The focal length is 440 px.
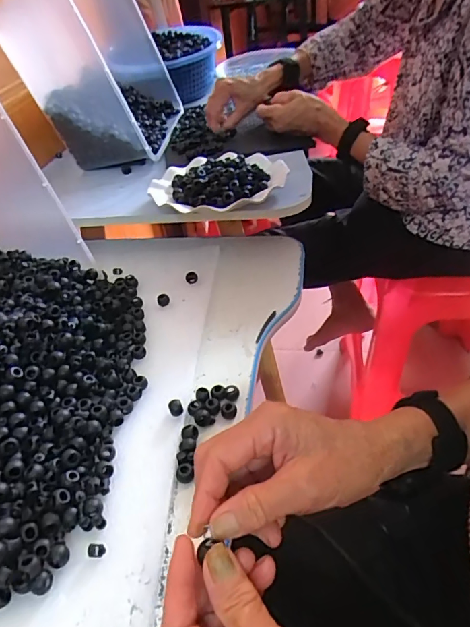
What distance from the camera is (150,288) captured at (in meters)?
0.573

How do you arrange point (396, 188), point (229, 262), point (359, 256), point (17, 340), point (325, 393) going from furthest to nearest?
point (325, 393) > point (359, 256) > point (396, 188) > point (229, 262) > point (17, 340)

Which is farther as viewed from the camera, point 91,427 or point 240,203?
point 240,203

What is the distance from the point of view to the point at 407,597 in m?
0.373

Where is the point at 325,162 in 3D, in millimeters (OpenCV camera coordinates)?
(202, -336, 990)

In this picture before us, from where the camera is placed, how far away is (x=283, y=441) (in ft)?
0.882

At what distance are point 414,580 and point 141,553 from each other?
234 millimetres

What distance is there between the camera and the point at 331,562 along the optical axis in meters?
0.401

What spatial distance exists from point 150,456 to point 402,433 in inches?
8.50

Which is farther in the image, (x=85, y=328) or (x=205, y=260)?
(x=205, y=260)

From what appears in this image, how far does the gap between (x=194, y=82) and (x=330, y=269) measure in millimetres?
512

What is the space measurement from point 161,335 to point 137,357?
0.044 meters

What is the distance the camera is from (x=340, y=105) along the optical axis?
2.078 meters

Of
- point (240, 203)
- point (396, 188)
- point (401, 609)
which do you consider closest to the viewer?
point (401, 609)

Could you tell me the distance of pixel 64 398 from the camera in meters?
0.426

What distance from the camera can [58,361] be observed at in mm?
443

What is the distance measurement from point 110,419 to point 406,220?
1.886ft

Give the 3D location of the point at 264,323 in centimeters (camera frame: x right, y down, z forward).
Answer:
(3.4, 1.2, 51.0)

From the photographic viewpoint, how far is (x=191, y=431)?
40.2cm

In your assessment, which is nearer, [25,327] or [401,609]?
[401,609]

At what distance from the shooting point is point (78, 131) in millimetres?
734

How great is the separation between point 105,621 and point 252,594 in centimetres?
13.2

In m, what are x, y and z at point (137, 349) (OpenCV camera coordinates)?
(-0.106, 0.039, 0.479)
